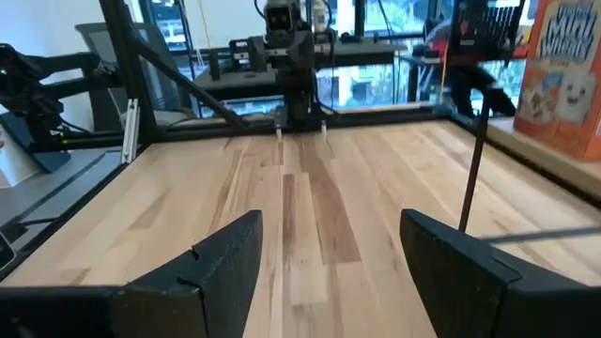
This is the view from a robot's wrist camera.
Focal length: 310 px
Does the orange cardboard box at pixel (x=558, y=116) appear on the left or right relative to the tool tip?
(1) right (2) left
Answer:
(1) right
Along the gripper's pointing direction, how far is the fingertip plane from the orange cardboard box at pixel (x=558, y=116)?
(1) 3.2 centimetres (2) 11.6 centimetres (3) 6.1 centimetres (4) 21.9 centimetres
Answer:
(2) 11.6 centimetres
